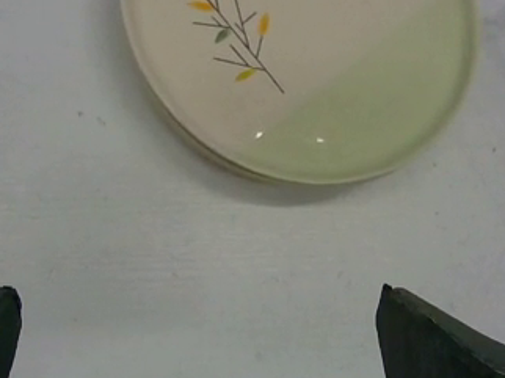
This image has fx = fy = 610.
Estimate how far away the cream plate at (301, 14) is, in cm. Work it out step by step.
True span ≈ 20.7 cm
Edge pixels: (124, 14), (475, 14)
Span in pixels = 475 − 124 = 351 px
Distance from the camera = focal length × true span ÷ span in pixels = 610 × 20.7 ÷ 351 = 36.0 cm
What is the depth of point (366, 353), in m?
0.352
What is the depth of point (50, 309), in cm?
32.4
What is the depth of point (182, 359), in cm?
33.3
